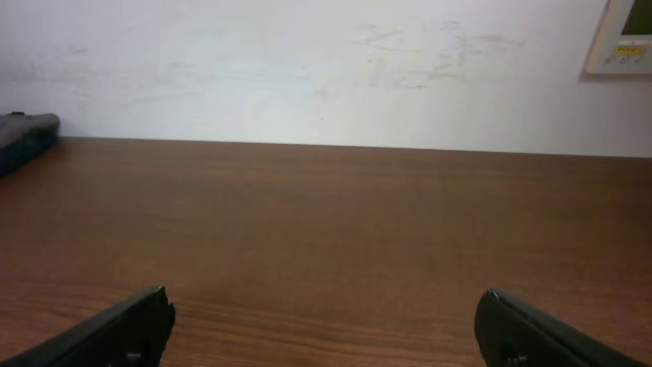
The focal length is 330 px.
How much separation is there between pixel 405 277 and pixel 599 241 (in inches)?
9.53

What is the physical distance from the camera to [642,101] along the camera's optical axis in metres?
0.525

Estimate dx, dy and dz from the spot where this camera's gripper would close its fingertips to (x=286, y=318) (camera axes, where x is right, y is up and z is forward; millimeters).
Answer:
(-32, -88, 202)

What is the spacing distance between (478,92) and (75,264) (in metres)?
0.617

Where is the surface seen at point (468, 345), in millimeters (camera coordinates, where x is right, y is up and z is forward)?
(120, -135, 271)

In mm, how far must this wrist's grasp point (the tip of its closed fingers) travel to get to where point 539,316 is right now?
53

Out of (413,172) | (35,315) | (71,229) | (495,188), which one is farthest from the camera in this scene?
(413,172)

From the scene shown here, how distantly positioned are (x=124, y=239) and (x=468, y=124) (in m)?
0.557

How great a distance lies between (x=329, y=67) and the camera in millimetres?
568

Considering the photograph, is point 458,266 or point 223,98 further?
point 223,98

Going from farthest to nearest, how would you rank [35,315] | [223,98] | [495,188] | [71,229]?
[223,98]
[495,188]
[71,229]
[35,315]

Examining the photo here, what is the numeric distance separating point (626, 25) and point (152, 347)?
66.5 cm

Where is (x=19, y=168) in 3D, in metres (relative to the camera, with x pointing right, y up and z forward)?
(-0.529, 0.024, 0.571)

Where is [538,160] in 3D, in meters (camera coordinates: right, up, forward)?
(0.372, 0.037, 0.566)

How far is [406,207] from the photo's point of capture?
1.467ft

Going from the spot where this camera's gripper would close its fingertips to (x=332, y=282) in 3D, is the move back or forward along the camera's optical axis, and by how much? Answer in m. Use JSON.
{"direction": "forward", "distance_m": 0.238}

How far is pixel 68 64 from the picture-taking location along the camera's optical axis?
2.063 ft

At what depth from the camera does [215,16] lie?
0.553 meters

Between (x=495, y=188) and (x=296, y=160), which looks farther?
(x=296, y=160)

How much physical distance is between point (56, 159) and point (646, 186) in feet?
3.209

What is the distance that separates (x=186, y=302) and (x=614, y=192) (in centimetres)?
58.3

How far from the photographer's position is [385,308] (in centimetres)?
30.5

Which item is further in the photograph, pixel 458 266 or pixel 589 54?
pixel 589 54

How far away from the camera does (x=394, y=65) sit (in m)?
0.552

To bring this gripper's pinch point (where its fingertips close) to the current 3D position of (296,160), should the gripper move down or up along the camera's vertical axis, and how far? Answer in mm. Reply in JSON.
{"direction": "up", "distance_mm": 73}

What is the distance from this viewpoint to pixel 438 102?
57.1 centimetres

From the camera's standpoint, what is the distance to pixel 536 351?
7.0 centimetres
